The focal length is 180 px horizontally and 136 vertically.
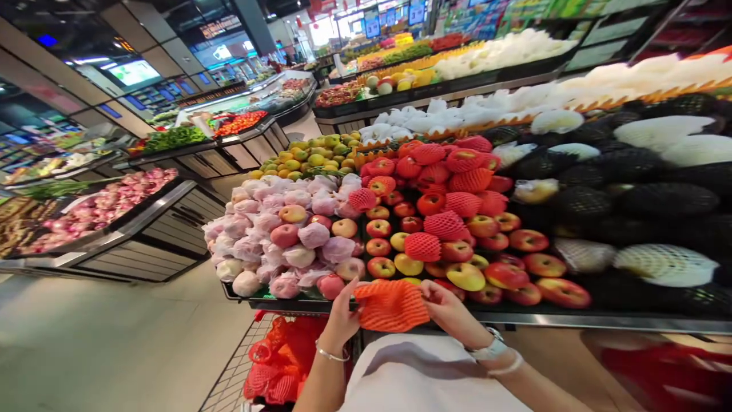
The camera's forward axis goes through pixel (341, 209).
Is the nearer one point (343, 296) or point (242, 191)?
point (343, 296)

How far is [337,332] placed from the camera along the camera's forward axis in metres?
0.295

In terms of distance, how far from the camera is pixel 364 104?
220.3 centimetres

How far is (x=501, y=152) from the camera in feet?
1.657

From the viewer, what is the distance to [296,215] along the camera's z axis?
581 mm

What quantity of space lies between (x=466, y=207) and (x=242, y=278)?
684 millimetres

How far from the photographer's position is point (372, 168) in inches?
24.35

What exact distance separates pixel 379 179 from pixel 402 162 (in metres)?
0.114

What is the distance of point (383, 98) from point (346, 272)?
8.435 feet

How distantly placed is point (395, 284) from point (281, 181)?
694mm

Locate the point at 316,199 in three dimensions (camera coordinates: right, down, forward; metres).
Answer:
(-0.088, -0.045, 0.638)

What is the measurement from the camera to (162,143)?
310.6cm

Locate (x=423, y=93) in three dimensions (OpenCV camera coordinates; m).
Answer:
(0.884, -1.647, 1.943)

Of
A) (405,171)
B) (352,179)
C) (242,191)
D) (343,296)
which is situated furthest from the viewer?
(242,191)

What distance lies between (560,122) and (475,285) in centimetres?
62.1

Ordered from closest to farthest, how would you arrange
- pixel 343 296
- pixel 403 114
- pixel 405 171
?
pixel 343 296, pixel 405 171, pixel 403 114

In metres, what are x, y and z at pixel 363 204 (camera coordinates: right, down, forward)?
(0.063, -0.018, 0.539)

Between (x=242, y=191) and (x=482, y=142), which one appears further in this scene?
(x=242, y=191)

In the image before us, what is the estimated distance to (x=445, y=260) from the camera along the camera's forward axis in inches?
16.35

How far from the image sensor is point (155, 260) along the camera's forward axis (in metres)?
1.750

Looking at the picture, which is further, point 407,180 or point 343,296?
point 407,180

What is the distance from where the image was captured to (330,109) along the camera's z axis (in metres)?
2.241

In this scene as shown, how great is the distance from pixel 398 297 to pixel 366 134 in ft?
3.469
